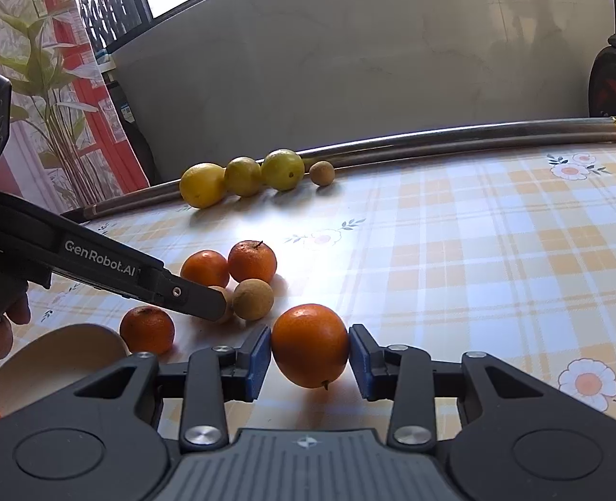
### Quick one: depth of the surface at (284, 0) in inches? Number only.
43.8

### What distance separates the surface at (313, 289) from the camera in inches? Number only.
9.3

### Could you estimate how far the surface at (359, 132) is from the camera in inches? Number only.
53.7

